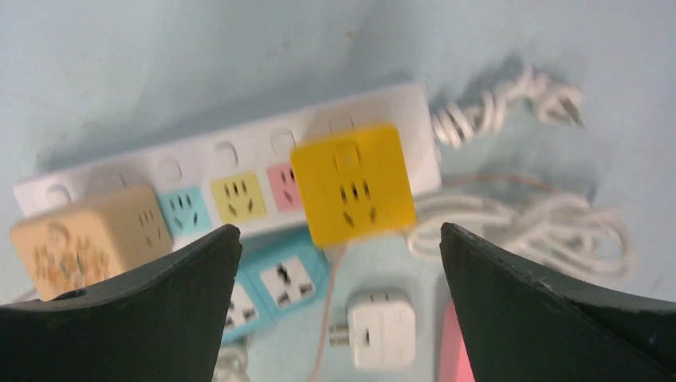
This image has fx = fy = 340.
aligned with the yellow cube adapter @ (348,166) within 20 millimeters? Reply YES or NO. YES
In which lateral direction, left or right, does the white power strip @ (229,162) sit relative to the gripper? left
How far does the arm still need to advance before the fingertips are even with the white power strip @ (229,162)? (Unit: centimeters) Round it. 9 centimeters
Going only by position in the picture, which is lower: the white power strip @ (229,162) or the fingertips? the fingertips
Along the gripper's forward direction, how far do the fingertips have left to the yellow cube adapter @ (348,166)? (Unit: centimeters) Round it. 4 centimeters
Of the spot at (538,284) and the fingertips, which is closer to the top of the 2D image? the fingertips
